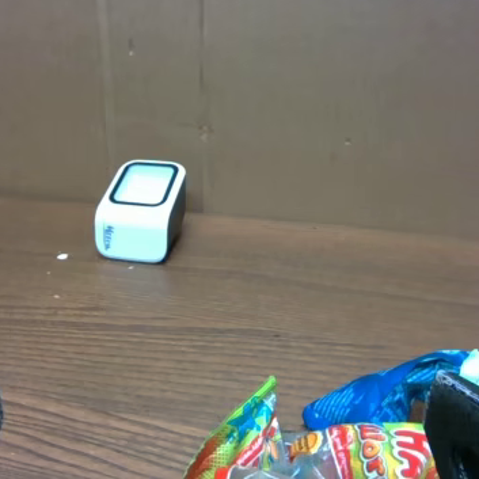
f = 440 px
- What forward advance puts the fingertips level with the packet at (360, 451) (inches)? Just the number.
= 3.9
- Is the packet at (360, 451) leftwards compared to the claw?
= no
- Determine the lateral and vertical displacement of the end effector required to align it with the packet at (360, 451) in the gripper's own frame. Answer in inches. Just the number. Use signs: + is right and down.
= (3.3, 5.5)
